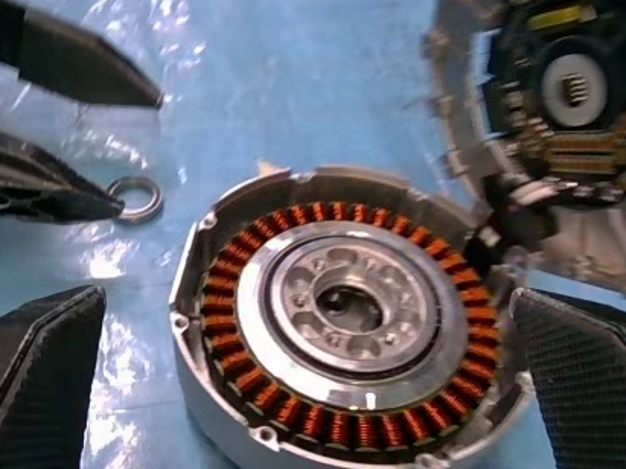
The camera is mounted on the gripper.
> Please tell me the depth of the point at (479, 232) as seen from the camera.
17.3 cm
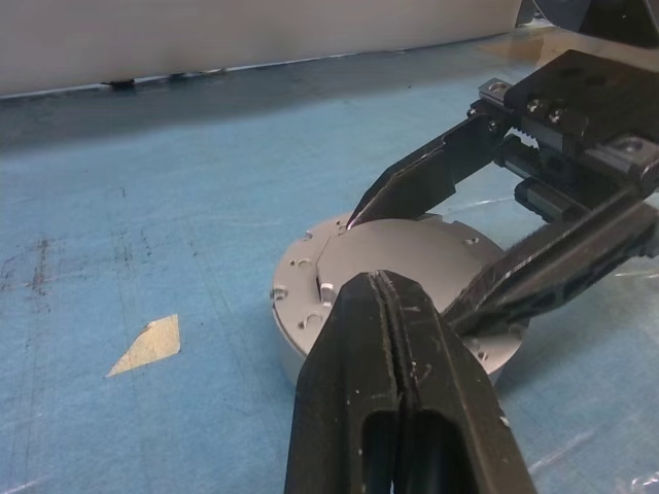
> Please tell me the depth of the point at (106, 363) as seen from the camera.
16.7 cm
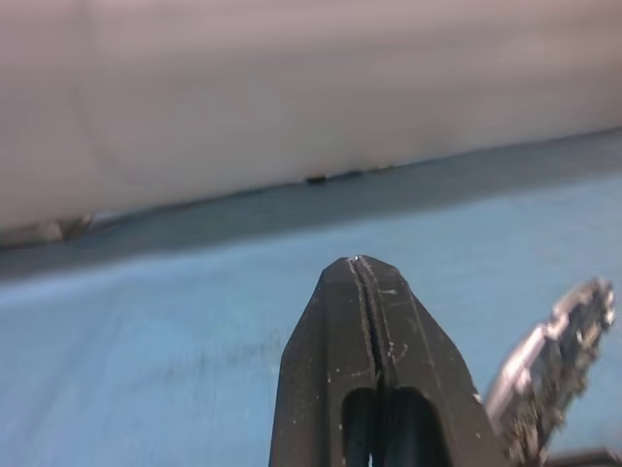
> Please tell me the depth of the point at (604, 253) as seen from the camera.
34.3 cm
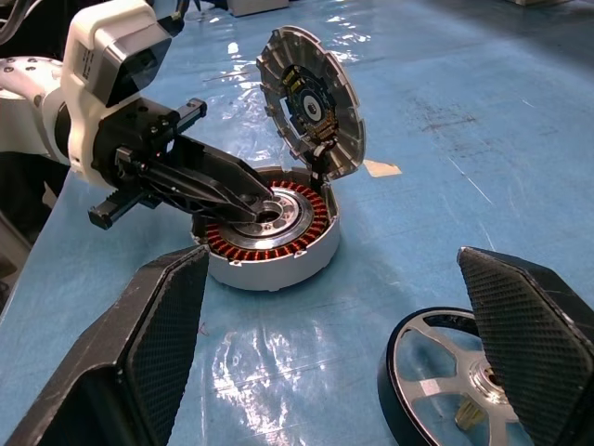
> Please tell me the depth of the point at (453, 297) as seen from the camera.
20.5 cm
